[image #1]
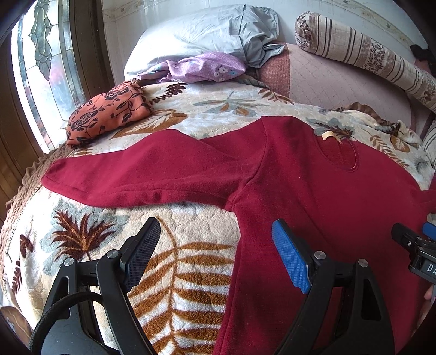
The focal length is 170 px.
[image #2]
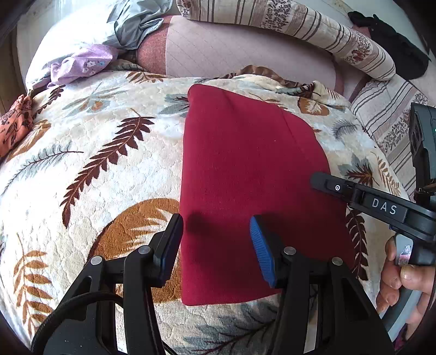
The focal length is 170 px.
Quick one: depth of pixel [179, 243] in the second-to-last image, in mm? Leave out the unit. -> 151
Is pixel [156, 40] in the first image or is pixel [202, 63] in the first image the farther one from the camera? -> pixel [156, 40] in the first image
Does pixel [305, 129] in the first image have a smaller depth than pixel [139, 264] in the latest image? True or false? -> false
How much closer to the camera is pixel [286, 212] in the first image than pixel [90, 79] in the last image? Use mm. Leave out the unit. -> 159
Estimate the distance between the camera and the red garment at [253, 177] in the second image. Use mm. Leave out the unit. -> 152
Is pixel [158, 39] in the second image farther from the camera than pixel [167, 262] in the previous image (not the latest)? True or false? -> true
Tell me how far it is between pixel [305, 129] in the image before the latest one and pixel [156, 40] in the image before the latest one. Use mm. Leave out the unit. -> 680
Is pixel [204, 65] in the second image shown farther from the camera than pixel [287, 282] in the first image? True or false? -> true
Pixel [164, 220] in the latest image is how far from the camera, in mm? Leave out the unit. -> 169
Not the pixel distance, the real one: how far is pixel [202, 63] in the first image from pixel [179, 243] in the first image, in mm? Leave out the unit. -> 449
